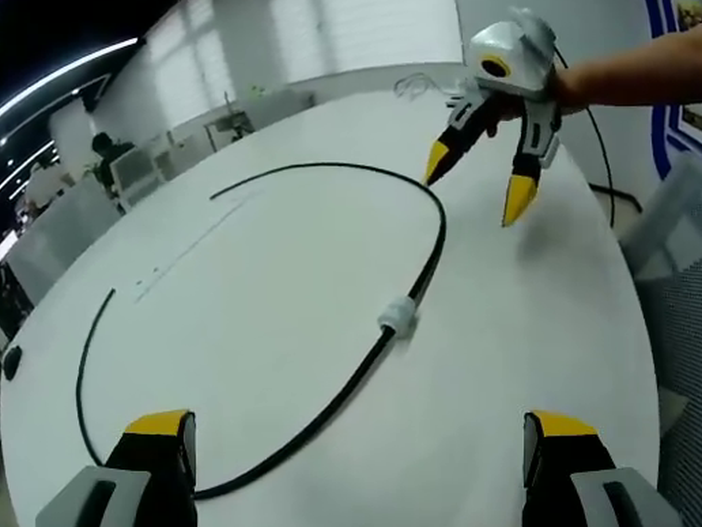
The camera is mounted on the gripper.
Q1. What's the camera's distance to the spot at [399, 259], in millimetres? Digits only.
A1. 284

Q2. Is the spot at [416, 447] set back farther from the camera than the spot at [470, 372]?
A2. no

Q3. At what distance from the camera does the spot at [400, 514] appear, in millimetres? Digits only.
A3. 112

Q4. Which has the larger distance to the camera, the spot at [298, 289] or the spot at [524, 375]?
A4. spot at [298, 289]

